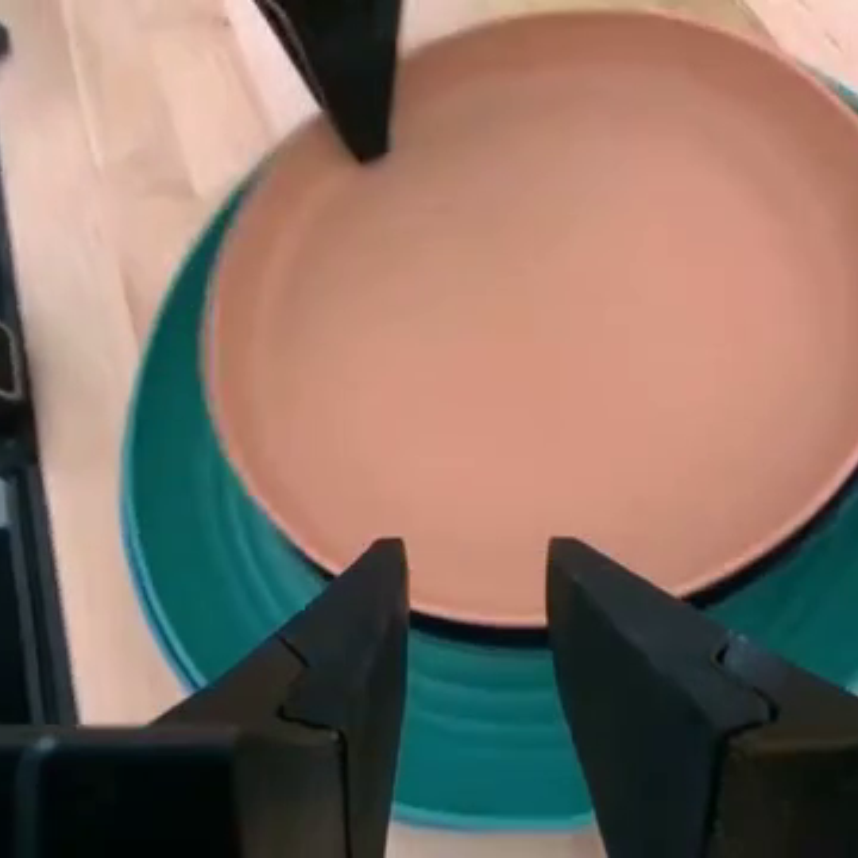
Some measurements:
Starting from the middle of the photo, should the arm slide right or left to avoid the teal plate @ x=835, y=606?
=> left
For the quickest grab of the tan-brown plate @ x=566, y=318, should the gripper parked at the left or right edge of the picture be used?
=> right
